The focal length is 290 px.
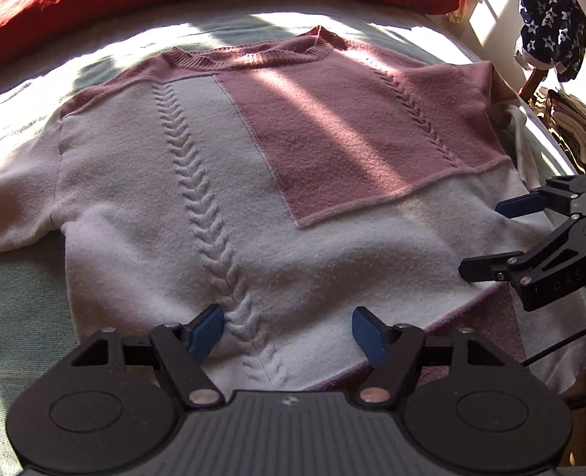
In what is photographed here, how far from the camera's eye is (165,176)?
0.19m

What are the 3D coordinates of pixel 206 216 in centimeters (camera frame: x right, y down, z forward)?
(-5.4, -1.4, 17.6)

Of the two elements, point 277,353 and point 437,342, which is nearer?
point 437,342

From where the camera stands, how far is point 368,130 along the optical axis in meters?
0.23

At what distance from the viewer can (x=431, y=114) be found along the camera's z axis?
0.27 metres

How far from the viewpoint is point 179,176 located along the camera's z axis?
0.615ft

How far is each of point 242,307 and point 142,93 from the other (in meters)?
0.22

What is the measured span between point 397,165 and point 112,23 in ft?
1.78

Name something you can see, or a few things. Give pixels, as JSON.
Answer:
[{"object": "navy star-patterned cloth", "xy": [549, 27]}]

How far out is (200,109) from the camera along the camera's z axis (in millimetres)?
223

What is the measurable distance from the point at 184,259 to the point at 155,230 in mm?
30

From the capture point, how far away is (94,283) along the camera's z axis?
0.416 ft

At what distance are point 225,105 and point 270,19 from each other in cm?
27.5

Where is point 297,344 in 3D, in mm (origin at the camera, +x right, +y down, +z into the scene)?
(2, 58, 150)

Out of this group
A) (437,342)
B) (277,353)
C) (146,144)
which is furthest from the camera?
(146,144)

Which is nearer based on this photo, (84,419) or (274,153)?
(84,419)

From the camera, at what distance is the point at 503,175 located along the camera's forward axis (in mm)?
250

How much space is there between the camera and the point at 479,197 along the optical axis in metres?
0.23
